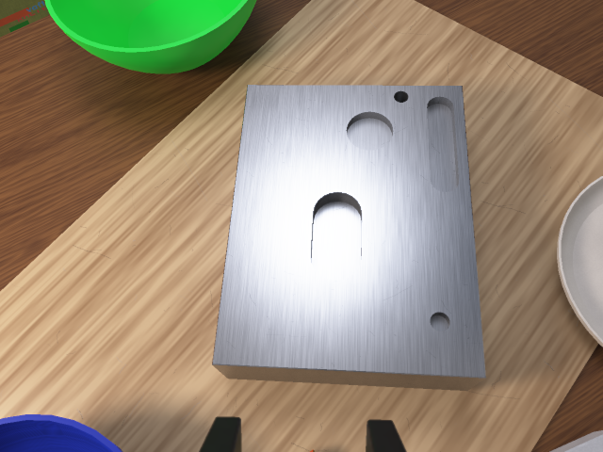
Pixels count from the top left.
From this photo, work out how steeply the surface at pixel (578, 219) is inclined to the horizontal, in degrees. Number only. 26
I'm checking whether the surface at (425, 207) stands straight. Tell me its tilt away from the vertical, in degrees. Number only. 90
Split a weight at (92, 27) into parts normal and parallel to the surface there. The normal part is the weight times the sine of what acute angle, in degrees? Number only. 35
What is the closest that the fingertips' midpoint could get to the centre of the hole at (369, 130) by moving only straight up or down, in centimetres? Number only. 20.8
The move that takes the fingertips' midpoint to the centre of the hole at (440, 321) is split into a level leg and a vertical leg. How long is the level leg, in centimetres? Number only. 10.1
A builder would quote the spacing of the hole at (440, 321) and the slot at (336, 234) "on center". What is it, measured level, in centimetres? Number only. 8.0
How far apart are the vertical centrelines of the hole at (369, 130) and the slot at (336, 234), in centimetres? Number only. 8.0
